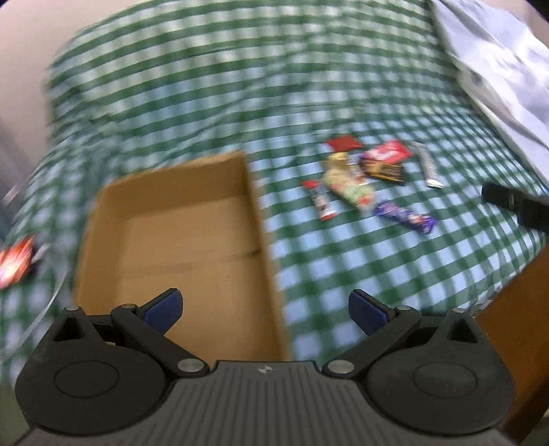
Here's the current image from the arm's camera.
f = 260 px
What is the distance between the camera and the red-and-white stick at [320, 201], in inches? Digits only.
19.3

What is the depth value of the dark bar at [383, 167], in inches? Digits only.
20.2

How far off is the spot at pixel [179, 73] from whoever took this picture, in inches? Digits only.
21.1

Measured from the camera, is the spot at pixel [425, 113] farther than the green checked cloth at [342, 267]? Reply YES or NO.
YES

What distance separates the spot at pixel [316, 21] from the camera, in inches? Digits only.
19.9

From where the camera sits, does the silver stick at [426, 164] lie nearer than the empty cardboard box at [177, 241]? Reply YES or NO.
NO

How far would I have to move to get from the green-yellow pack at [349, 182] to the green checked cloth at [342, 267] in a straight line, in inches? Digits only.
6.8

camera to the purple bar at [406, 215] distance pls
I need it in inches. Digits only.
17.4

